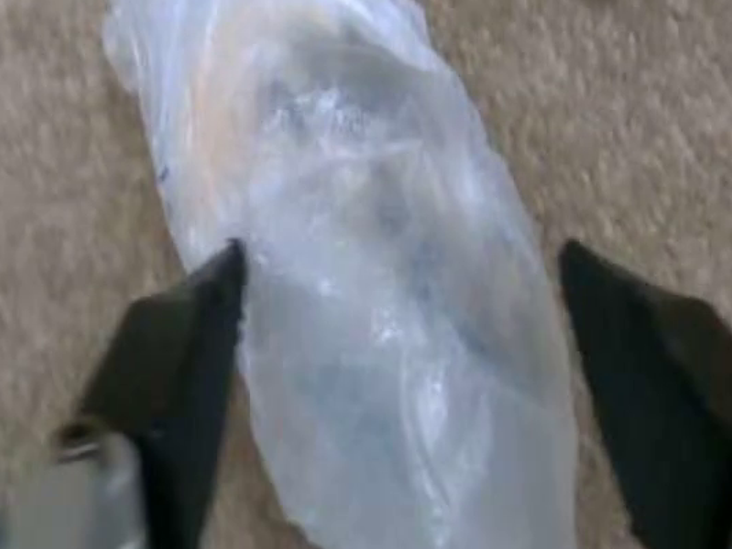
Query: Is the point at [99, 467] more remote from the camera than the point at [159, 48]? True or false?
Result: false
Query: Is the camera closer to the point at [716, 445] than to the point at [330, 255]? True or false?
Result: true
Query: Looking at this photo, what's the depth of the point at [232, 262] (meters)?
Result: 0.126
